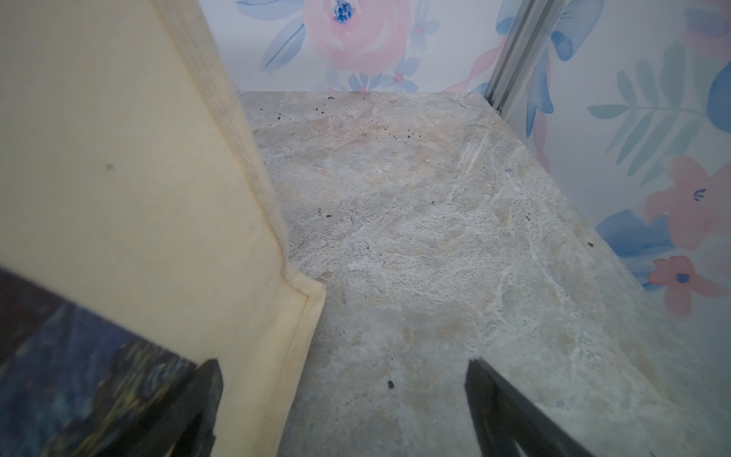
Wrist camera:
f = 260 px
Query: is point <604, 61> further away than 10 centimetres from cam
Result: Yes.
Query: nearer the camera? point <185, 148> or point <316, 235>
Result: Point <185, 148>.
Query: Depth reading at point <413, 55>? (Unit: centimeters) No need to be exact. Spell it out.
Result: Thirty-eight centimetres.
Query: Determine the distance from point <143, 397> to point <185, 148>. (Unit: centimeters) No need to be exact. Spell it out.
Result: Seven centimetres.
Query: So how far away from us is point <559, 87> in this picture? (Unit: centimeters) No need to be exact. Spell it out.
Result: Thirty-three centimetres.
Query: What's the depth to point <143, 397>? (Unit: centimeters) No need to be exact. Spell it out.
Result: Seven centimetres.
